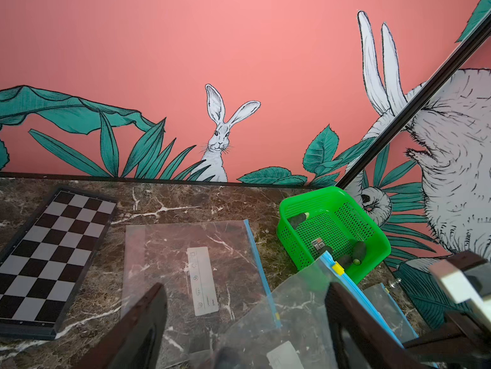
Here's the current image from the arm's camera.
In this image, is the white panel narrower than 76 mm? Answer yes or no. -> Yes.
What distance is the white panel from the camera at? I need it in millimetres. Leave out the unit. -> 485
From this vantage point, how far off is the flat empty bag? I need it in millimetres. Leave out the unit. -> 493
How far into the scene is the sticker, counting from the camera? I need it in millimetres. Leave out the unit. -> 702
